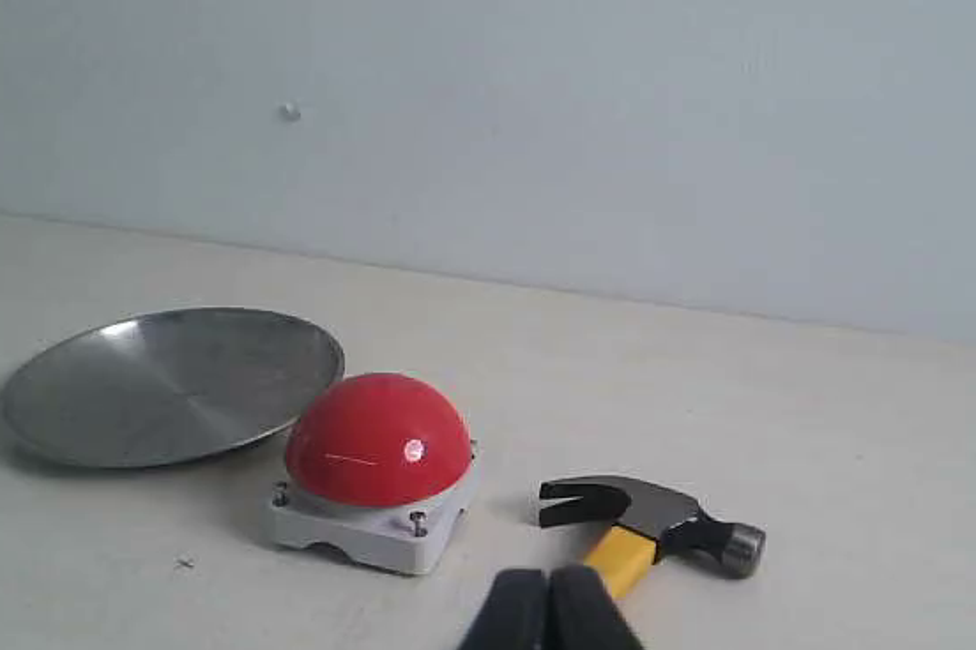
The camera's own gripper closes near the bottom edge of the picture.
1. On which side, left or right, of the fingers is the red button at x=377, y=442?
Easy: left.
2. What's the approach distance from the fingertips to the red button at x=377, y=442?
About 27.6 cm.
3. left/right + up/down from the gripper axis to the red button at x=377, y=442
Shift 7.4 cm to the left and 9.3 cm down.
